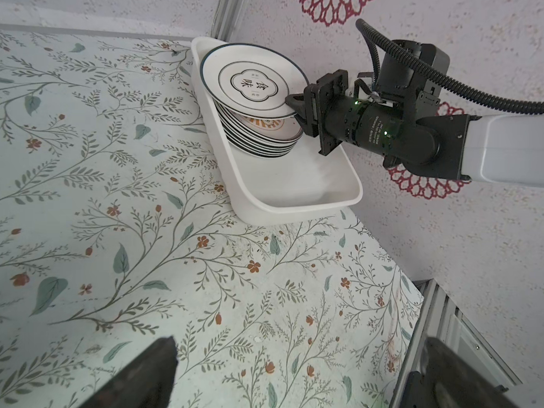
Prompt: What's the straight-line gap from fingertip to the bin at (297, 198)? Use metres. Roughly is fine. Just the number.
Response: 0.37

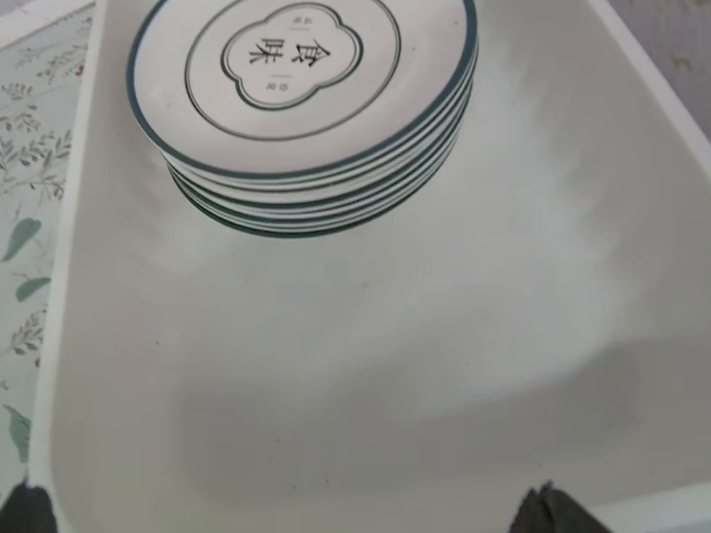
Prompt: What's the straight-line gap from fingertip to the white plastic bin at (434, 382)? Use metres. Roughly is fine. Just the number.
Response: 0.14

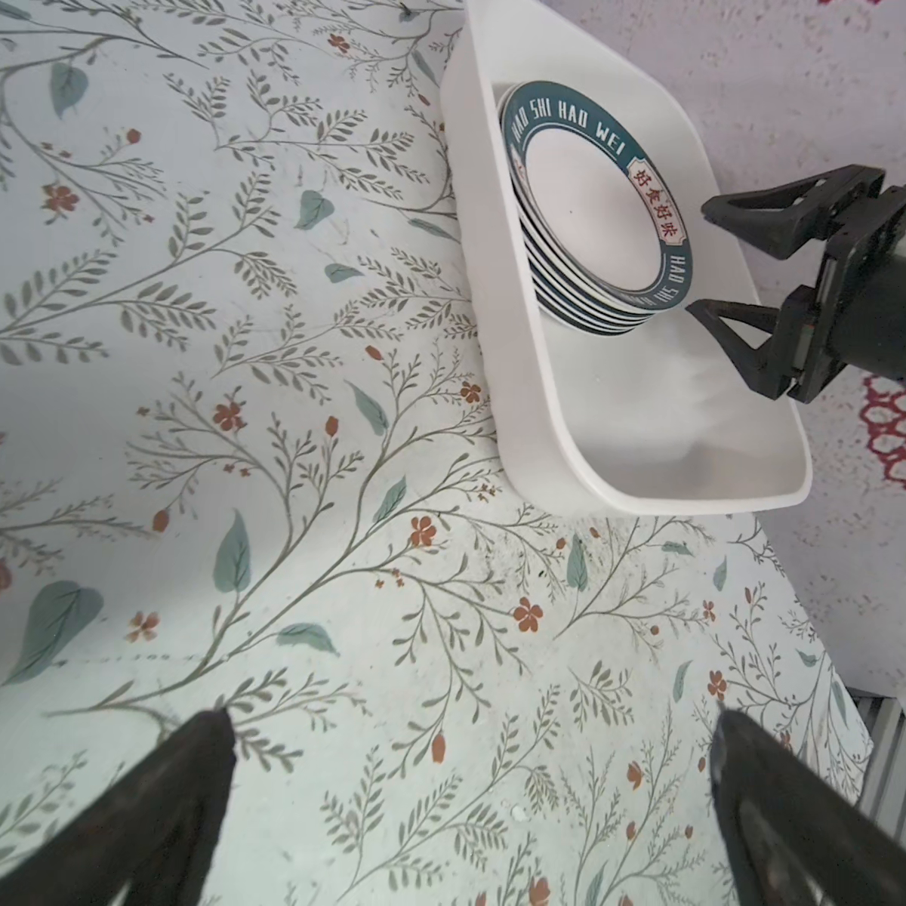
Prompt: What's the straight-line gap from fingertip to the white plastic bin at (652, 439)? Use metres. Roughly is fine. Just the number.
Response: 0.32

